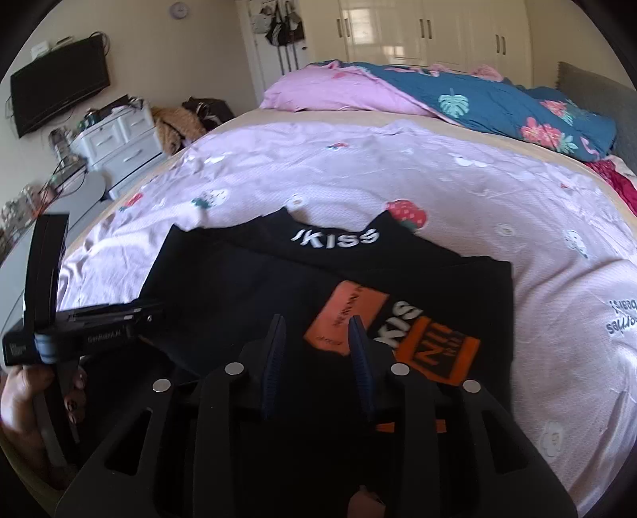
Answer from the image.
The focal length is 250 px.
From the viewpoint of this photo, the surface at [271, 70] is 2478mm away.
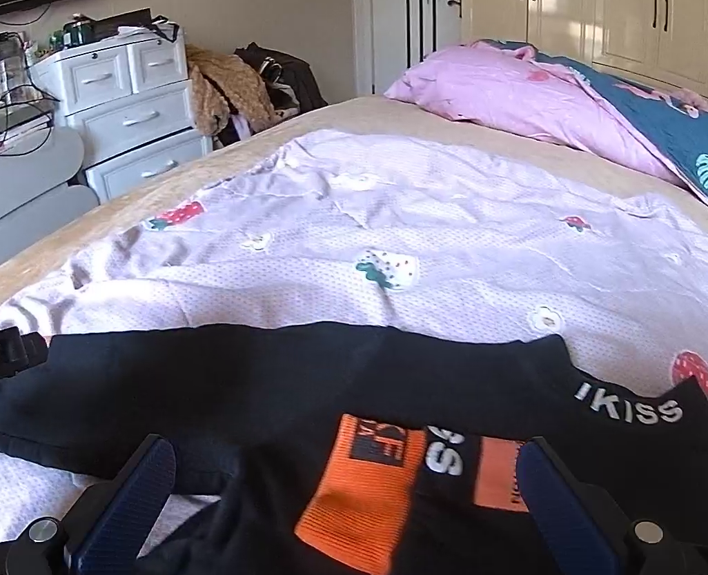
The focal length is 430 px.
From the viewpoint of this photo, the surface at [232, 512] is 177mm away.
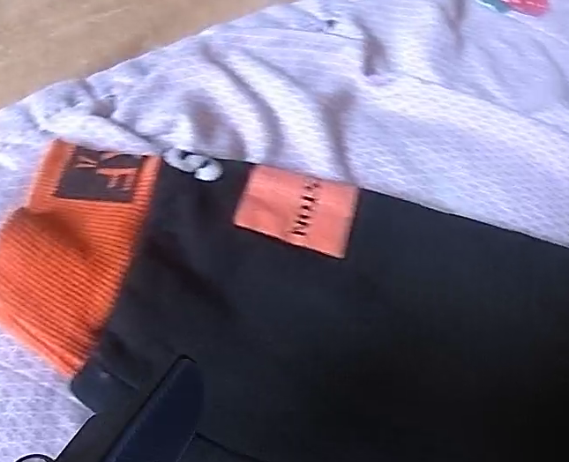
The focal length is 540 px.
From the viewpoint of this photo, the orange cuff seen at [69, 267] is 169mm away.
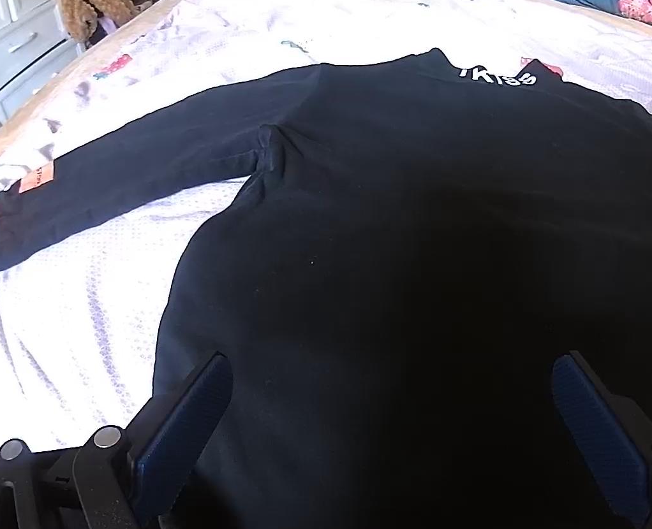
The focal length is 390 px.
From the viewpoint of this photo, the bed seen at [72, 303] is 213mm away.
